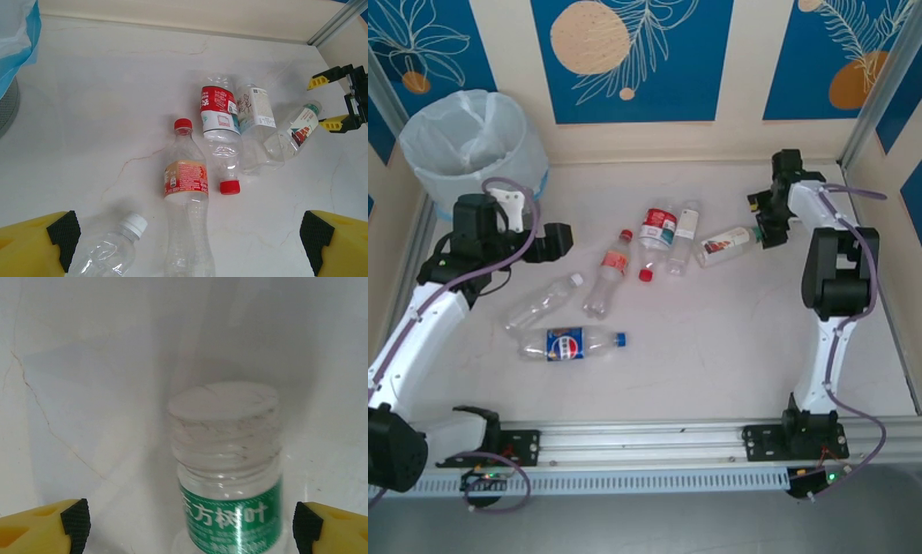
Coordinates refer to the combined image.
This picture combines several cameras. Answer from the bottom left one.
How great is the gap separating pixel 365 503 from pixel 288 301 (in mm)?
95

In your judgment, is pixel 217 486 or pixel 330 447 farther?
pixel 330 447

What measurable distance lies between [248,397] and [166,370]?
0.136 feet

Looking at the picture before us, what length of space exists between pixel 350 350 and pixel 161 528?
0.507ft

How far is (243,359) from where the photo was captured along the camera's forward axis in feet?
0.361

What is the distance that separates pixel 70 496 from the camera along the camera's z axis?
0.206 m

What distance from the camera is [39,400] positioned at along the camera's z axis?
171 millimetres

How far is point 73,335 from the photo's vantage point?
138 mm

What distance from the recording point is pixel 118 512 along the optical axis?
191 millimetres

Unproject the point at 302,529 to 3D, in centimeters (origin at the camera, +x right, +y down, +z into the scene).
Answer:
(4.1, 3.9, 8.7)

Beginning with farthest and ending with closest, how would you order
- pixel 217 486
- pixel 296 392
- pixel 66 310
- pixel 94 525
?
pixel 94 525, pixel 66 310, pixel 296 392, pixel 217 486

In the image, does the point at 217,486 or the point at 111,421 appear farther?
the point at 111,421

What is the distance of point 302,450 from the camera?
0.117 m

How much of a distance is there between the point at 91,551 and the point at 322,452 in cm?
21.5

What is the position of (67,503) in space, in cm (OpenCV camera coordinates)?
(-3.8, 2.9, 8.5)

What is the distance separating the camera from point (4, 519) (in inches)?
2.91

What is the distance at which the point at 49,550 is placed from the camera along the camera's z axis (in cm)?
7.0
